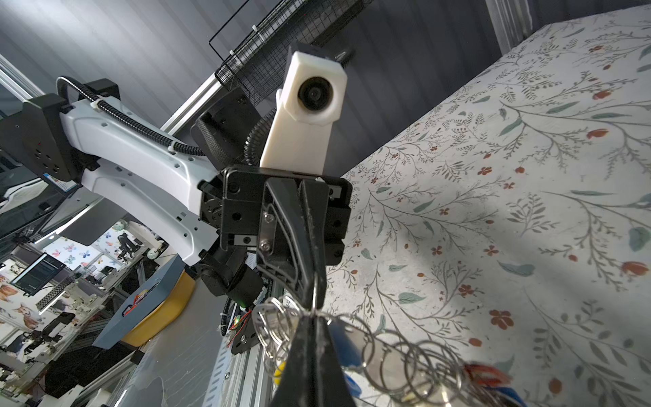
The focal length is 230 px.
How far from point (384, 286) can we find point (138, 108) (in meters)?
0.71

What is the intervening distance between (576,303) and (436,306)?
0.10m

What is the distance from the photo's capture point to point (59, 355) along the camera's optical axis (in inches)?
86.31

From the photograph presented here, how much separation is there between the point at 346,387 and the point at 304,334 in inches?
0.90

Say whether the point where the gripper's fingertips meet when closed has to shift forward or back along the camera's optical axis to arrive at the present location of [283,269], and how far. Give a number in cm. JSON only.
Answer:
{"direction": "forward", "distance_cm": 4.5}

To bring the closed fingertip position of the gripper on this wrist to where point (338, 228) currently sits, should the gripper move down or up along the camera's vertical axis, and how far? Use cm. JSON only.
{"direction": "up", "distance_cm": 2.7}

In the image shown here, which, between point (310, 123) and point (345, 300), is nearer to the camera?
point (310, 123)

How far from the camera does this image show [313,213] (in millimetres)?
138

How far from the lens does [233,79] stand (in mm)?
558

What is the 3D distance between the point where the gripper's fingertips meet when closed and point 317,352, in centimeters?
2.2

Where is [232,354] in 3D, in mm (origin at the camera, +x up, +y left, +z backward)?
(-251, 138, -391)

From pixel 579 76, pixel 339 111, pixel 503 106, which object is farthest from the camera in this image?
pixel 503 106

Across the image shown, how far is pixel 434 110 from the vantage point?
545mm

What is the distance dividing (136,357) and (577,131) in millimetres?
1008

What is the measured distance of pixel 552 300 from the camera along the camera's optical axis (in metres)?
0.18

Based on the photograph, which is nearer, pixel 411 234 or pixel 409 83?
pixel 411 234

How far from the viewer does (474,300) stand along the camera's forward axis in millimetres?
219

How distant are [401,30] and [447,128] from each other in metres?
0.28

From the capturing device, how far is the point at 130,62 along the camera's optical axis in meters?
0.56

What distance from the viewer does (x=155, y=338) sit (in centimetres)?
67.0

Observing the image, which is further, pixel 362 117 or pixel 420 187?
pixel 362 117

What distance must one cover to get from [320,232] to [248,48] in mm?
556

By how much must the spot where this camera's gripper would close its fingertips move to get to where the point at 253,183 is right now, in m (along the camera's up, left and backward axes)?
(0.060, 0.040, -0.063)

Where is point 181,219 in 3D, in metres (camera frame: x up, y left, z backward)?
(-0.032, 0.216, -0.373)

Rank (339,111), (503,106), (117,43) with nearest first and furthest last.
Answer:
(339,111), (503,106), (117,43)

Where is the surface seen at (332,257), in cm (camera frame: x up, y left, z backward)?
(-4.7, -1.6, -19.1)

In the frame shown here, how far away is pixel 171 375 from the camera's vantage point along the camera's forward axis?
0.47 meters
